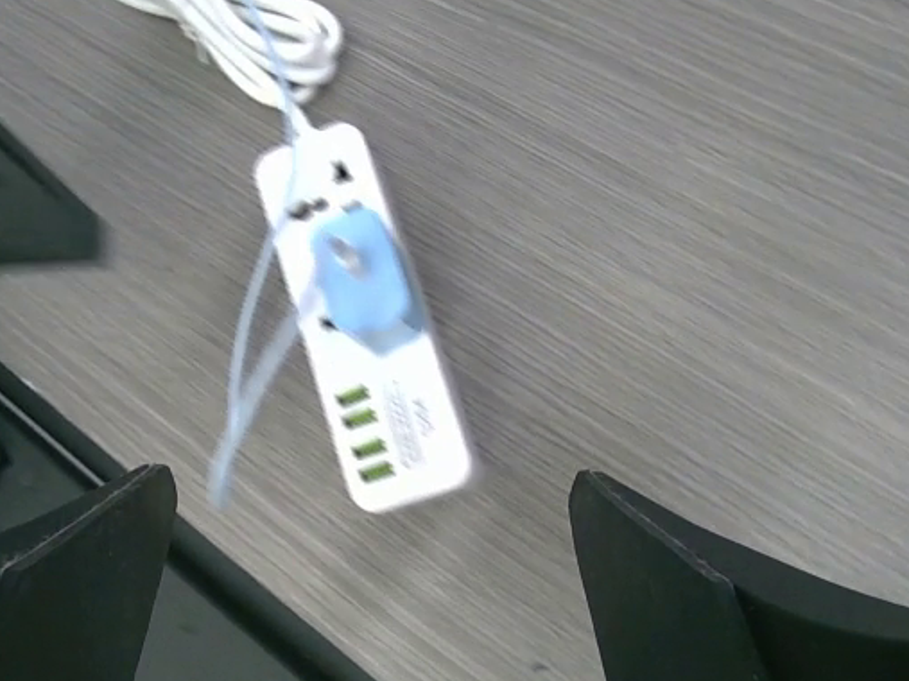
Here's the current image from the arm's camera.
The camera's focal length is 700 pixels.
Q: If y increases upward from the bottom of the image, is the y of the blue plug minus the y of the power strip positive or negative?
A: positive
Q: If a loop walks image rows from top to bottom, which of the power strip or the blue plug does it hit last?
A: the power strip
